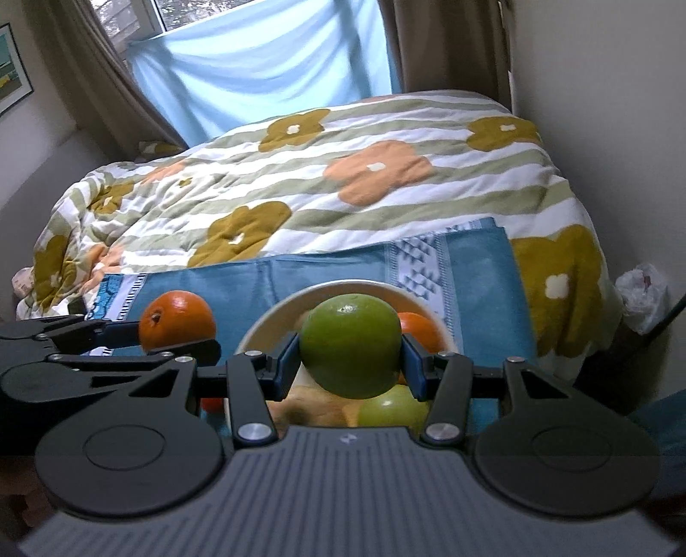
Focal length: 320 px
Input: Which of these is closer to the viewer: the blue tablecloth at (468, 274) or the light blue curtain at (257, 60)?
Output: That would be the blue tablecloth.
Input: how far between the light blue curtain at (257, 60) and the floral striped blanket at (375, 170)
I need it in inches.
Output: Roughly 39.0 in in a straight line.
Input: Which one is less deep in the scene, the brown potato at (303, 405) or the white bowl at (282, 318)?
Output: The brown potato is closer.
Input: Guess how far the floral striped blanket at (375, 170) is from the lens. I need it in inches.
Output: I'd estimate 31.8 in.
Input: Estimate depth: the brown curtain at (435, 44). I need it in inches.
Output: Looks like 41.2 in.
